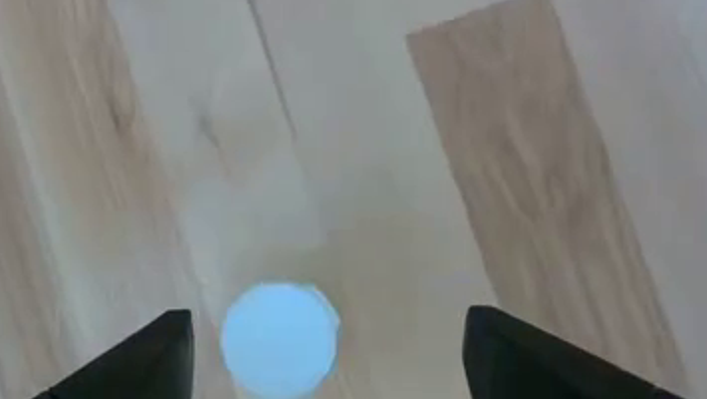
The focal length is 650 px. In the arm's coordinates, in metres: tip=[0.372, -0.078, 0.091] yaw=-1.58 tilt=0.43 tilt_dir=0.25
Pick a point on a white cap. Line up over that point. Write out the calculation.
White cap: at (279, 342)
Going straight down, the gripper lands at: (332, 323)
Offset right in the picture ≈ -0.012 m
Offset up in the picture ≈ -0.004 m
Picture right, in the arm's axes = (cos(yaw), sin(yaw)) = (cos(-1.58), sin(-1.58)) = (-0.009, -1.000)
Picture up, in the arm's axes = (-sin(yaw), cos(yaw)) = (1.000, -0.009)
Move = offset right · picture right + offset up · picture up = -0.012 · (-0.009, -1.000) + (-0.004) · (1.000, -0.009) = (-0.004, 0.012) m
Goal = tip + move = (0.372, -0.078) + (-0.004, 0.012) = (0.368, -0.066) m
Length of the move = √((-0.004)² + 0.012²) = 0.013 m
Lined up to begin with (within 0.02 m)? 0.013 < 0.02, so yes
